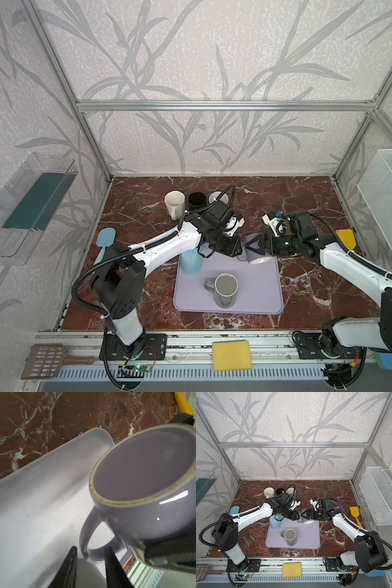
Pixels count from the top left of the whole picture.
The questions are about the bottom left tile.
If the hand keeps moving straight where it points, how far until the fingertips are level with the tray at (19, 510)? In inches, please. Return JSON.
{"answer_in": 2.9}

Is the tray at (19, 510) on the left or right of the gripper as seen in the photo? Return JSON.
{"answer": "left"}

